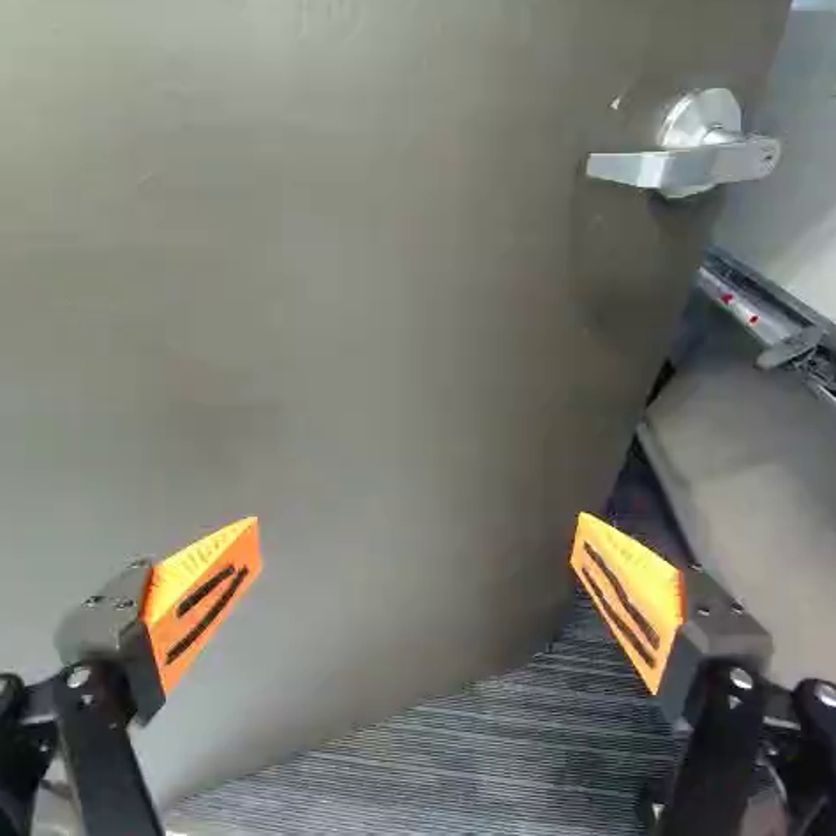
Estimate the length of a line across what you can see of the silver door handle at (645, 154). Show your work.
Physical size ≈ 12.5 cm
Edge pixels: (588, 168), (741, 132)
Apparent size = √((741 - 588)² + (168 - 132)²) = 157 px
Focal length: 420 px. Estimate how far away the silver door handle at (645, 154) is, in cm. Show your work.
Distance from the camera = focal length · physical size / apparent size = 420 · 12.5 / 157 = 33.4 cm
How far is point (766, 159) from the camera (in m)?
0.325
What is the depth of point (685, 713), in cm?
11.2
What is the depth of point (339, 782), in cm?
80.8
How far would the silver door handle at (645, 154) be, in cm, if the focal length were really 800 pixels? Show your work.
Distance from the camera = focal length · physical size / apparent size = 800 · 12.5 / 157 = 63.7 cm
